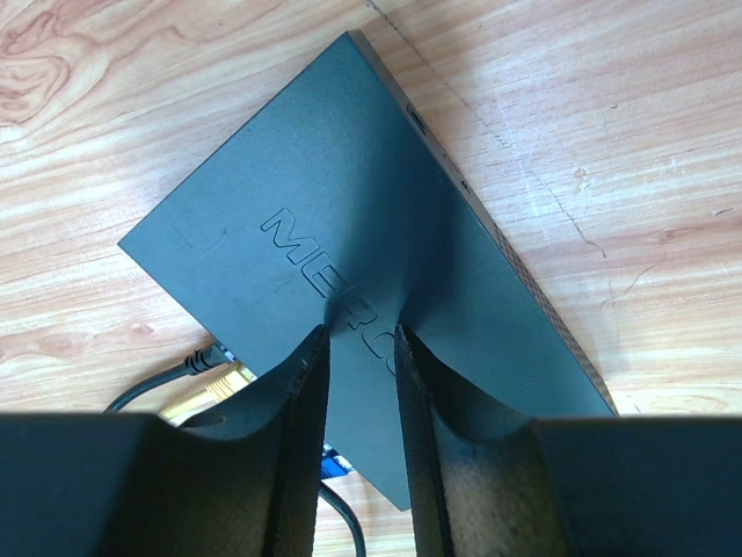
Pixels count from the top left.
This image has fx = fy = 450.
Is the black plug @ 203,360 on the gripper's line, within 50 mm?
nope

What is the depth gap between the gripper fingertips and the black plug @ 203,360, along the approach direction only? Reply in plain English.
The forward offset of the black plug @ 203,360 from the gripper's fingertips along the tool axis is 11 mm.

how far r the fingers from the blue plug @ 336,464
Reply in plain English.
The blue plug @ 336,464 is located 81 mm from the end effector's fingertips.

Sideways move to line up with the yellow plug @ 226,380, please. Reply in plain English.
I need to move sideways to line up with the yellow plug @ 226,380, and the move is 55 mm left.

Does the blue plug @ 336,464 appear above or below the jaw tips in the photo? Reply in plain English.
In the photo, the blue plug @ 336,464 is below the jaw tips.

